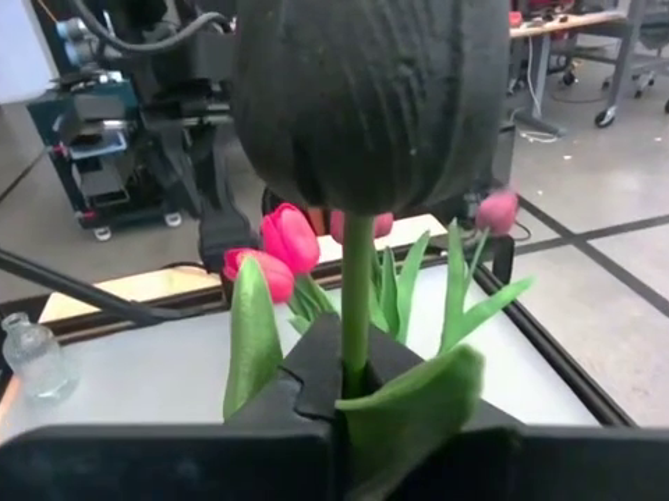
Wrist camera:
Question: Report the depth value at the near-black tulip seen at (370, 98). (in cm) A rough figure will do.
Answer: It's 7 cm away.

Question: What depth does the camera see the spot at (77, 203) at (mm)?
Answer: Somewhere near 2600 mm.

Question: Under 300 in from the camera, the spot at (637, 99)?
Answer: Yes.

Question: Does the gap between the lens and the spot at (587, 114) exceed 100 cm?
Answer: Yes.

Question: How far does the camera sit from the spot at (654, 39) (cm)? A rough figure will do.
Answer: That's 363 cm.

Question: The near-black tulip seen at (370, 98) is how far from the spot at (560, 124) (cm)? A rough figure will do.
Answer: I'd say 400 cm.

